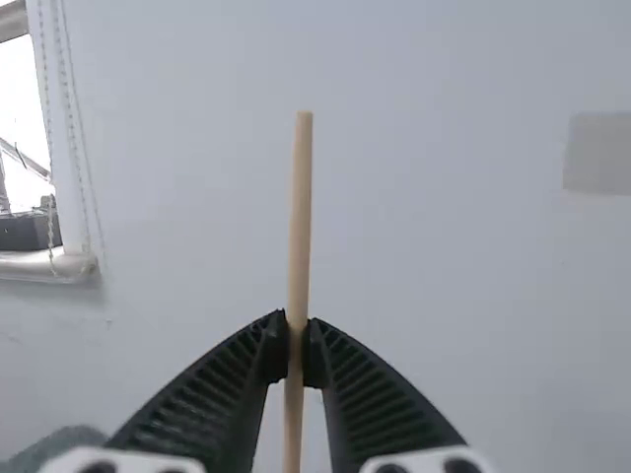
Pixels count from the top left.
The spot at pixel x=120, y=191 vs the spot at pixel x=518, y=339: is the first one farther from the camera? yes
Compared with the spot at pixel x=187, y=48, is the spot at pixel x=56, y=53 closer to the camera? no
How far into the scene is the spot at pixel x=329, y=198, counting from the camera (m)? 0.454m
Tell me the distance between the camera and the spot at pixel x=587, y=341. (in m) 0.377m
